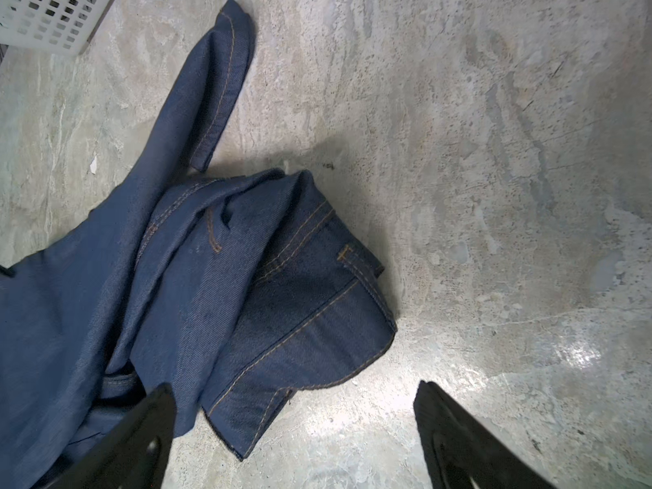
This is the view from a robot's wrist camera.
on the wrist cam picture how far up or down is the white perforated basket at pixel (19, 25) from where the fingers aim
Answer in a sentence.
Offset is 0.148 m up.
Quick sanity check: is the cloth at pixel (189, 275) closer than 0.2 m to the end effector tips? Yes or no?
Yes.
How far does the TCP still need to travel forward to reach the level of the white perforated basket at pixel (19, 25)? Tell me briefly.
0.276 m.
